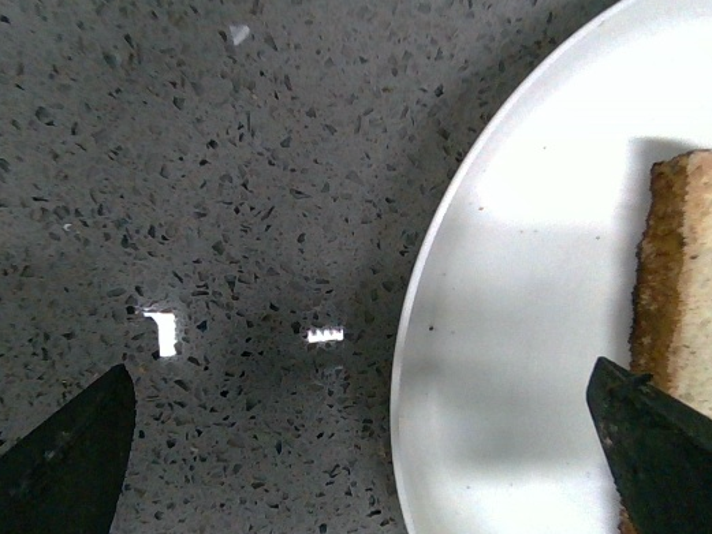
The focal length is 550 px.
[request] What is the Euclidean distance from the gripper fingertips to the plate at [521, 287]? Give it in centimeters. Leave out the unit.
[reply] 5.0
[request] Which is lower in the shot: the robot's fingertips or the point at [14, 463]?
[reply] the point at [14, 463]
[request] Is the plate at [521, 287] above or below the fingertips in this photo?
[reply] above
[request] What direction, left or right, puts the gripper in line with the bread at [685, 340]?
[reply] right
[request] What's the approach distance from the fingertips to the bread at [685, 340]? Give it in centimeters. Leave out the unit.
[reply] 1.7
